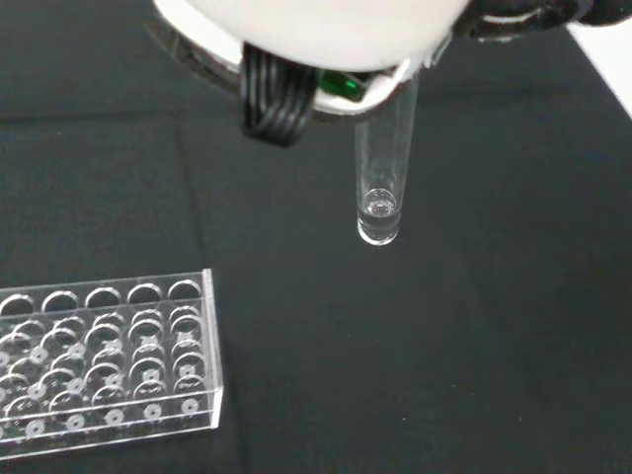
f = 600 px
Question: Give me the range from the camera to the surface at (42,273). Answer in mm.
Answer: 451 millimetres

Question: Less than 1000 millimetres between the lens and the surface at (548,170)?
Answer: yes

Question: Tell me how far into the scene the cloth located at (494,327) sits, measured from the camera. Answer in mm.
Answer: 496 millimetres

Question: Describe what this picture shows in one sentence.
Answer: A clear test tube with a little clear liquid at the bottom is below a white robotic gripper, over a black surface with a transparent rack with round holes at the lower left.

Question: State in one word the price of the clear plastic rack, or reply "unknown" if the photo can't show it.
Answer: Unknown

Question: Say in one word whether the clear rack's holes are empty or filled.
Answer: Empty

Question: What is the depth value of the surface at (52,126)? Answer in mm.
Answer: 529 millimetres

